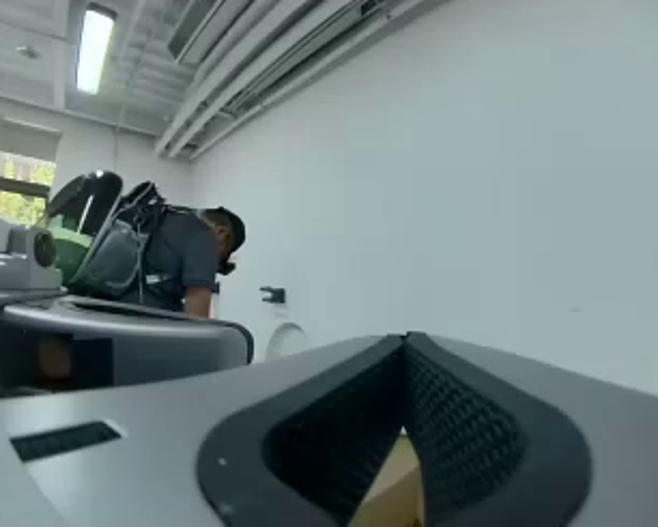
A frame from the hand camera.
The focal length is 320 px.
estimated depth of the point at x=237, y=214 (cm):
295
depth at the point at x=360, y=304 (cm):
170
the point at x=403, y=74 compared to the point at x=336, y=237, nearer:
point at x=403, y=74
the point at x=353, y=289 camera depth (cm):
174
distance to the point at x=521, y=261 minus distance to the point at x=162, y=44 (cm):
-127
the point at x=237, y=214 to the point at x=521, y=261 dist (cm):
247
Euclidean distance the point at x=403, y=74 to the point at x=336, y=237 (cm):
97
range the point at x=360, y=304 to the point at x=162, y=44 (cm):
261
